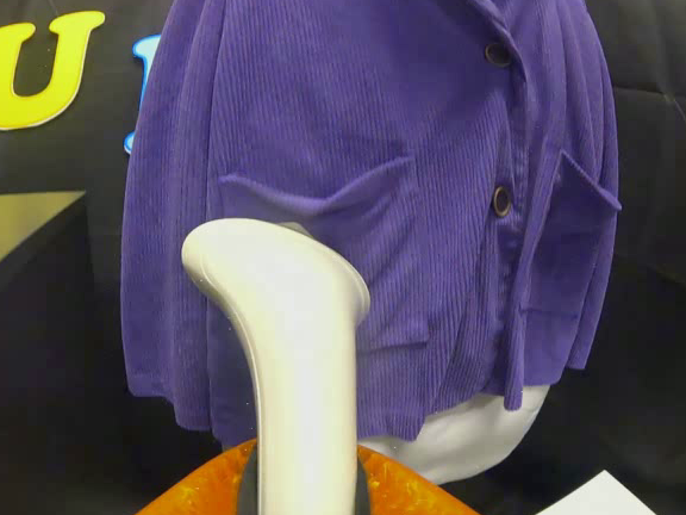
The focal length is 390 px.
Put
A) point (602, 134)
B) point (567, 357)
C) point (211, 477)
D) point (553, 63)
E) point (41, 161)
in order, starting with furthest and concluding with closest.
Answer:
point (41, 161) → point (567, 357) → point (602, 134) → point (553, 63) → point (211, 477)

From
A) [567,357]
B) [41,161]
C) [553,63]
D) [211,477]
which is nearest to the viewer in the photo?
[211,477]

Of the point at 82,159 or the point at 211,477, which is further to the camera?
the point at 82,159

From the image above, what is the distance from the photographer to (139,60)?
2.090 ft

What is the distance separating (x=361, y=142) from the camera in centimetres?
24.7

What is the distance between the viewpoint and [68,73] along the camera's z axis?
0.579 meters

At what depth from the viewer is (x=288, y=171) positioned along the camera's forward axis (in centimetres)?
24.1

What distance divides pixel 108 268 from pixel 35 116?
42.5cm

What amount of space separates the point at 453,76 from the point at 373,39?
6.3cm

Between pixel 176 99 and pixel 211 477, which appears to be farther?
pixel 176 99

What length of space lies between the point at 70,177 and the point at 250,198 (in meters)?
0.658

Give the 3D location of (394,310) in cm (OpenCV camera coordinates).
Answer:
(3.7, 4.3, 27.5)

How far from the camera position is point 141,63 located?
2.109ft

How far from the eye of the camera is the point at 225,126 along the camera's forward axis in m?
0.223

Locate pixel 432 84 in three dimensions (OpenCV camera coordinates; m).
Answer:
(0.065, -0.139, 0.244)

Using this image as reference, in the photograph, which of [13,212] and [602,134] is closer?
[13,212]

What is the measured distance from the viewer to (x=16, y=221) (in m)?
0.194

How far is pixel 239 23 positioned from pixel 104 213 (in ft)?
2.152

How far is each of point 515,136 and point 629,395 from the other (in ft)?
2.213

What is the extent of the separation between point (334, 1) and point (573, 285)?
330 mm

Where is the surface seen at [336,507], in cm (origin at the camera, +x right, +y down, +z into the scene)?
(0.0, 8.0, 8.8)

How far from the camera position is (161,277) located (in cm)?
26.2

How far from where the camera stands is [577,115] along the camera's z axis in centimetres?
27.2
